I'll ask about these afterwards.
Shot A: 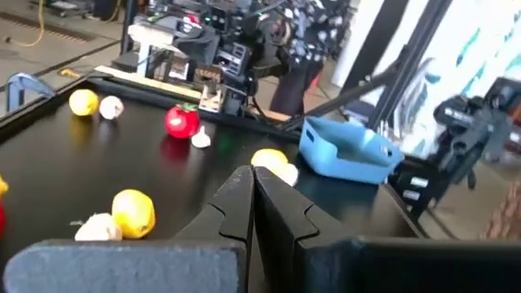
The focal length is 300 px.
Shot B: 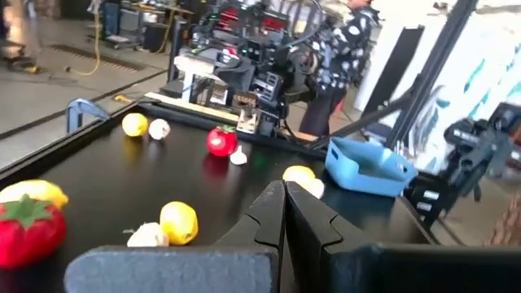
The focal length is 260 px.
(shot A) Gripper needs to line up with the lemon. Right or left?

left

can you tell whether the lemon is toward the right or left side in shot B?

left

